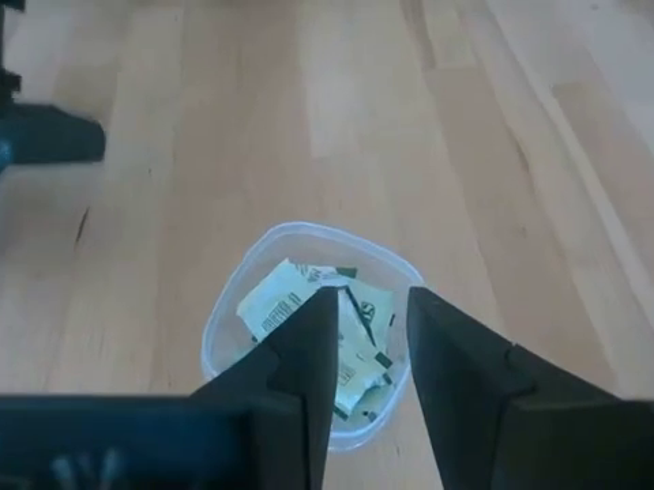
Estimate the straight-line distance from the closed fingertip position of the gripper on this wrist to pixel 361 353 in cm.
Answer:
8.8

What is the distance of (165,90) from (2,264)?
164 mm

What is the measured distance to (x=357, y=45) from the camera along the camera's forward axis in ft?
1.18

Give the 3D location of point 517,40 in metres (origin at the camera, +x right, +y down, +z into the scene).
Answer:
(0.159, -0.172, 0.361)

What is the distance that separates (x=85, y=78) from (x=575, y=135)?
37.0 centimetres

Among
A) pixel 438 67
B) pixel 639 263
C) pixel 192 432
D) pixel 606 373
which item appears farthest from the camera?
pixel 438 67

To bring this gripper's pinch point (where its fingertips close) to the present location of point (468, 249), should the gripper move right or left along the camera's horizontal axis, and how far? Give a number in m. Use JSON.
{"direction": "right", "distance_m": 0.072}

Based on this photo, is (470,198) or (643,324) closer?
(643,324)

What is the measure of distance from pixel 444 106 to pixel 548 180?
0.299 ft

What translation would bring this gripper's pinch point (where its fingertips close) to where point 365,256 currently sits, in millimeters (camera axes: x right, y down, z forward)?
(11, -12, 149)

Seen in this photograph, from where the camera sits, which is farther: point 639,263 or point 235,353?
point 639,263

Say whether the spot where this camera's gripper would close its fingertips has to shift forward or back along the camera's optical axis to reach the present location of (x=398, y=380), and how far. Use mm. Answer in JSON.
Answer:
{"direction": "forward", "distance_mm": 76}

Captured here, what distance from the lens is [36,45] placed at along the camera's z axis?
1.186 feet

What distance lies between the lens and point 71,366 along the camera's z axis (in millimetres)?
227

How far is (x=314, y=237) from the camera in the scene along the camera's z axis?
26.5cm

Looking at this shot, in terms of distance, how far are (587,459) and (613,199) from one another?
287 mm

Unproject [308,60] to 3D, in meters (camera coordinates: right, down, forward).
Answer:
(-0.015, -0.148, 0.350)

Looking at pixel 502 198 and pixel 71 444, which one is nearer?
pixel 71 444

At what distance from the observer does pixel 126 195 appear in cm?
28.2

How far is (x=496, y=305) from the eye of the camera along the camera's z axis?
0.24 m

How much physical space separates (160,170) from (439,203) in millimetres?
185

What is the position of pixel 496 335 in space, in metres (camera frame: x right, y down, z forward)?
(0.030, 0.016, 0.078)

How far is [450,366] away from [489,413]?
0.01 metres

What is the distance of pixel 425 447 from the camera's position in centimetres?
20.6

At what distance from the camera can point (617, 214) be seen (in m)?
0.27

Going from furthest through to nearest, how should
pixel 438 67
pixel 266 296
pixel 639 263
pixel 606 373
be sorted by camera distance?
pixel 438 67 > pixel 639 263 > pixel 606 373 > pixel 266 296

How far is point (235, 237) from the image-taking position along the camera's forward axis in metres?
0.27
